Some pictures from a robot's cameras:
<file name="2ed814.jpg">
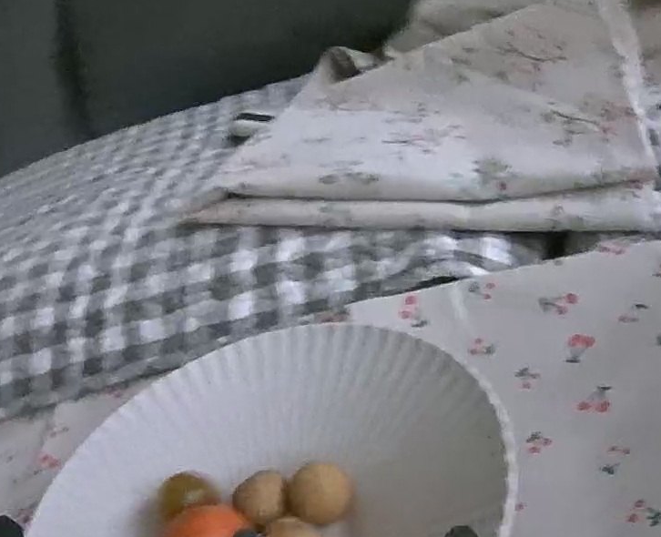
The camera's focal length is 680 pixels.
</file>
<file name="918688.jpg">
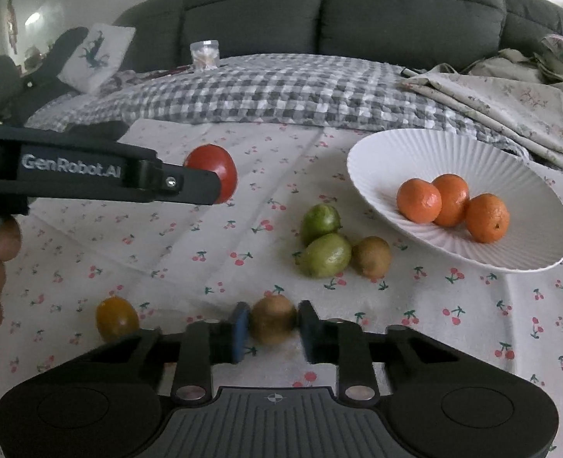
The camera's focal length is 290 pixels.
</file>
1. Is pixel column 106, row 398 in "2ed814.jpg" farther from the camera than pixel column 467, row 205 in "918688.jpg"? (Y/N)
Y
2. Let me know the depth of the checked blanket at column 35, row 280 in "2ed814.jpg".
48.3 cm
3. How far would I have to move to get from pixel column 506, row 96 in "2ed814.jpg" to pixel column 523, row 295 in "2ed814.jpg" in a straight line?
19.9 cm
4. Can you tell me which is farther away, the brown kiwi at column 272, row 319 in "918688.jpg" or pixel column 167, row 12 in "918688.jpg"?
pixel column 167, row 12 in "918688.jpg"
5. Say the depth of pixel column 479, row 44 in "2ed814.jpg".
50.3 cm
